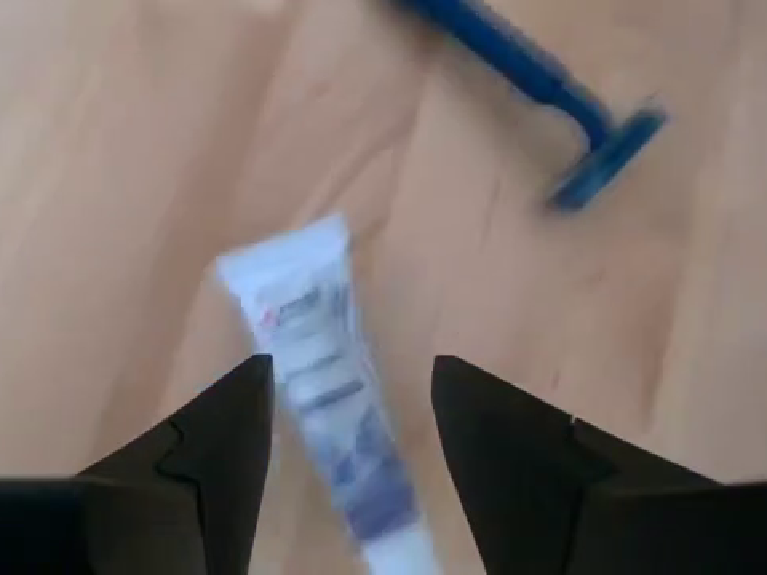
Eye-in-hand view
The distance from the gripper fingertips to the small white toothpaste tube at pixel (329, 406) is what, in inches? Answer in a sentence. It measures 1.2 in.
The distance from the gripper fingertips to the blue razor at pixel (532, 88) is what, in inches? Answer in a sentence. It measures 3.9 in.
